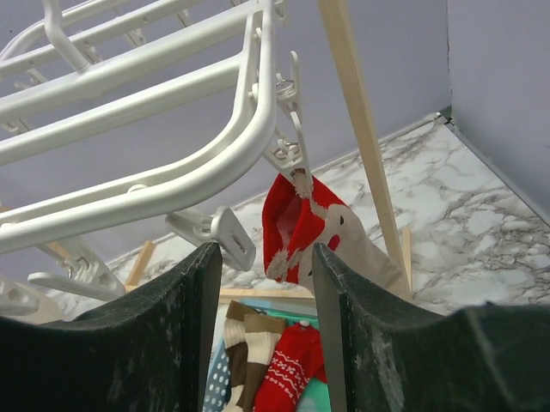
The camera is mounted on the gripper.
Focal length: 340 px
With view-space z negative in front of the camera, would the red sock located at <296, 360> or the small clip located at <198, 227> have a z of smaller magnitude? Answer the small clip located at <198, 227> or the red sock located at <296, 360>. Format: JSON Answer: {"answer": "the small clip"}
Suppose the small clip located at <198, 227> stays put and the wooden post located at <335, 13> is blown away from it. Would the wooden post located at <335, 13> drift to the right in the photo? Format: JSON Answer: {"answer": "yes"}
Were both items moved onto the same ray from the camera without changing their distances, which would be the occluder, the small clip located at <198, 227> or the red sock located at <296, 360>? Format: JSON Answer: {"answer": "the small clip"}
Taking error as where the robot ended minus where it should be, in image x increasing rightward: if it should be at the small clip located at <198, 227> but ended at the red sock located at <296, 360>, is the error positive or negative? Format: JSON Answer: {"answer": "positive"}
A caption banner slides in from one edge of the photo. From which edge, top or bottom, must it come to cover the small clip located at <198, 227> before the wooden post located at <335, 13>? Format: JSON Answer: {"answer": "bottom"}
